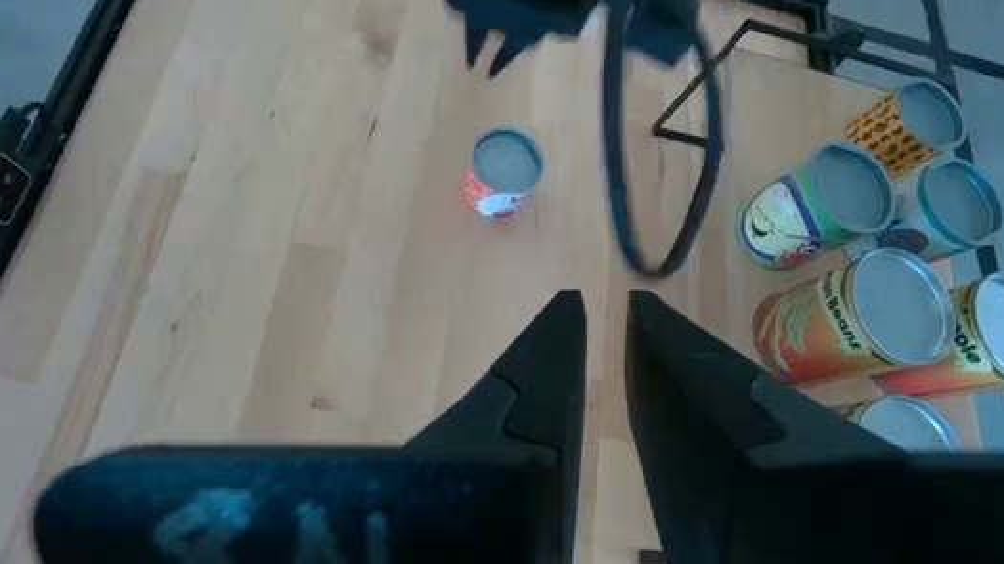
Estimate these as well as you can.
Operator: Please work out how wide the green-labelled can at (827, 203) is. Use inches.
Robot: 2.2 in
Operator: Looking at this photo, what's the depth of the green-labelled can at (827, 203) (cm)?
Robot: 38.4 cm
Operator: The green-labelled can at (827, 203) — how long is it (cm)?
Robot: 10.2 cm
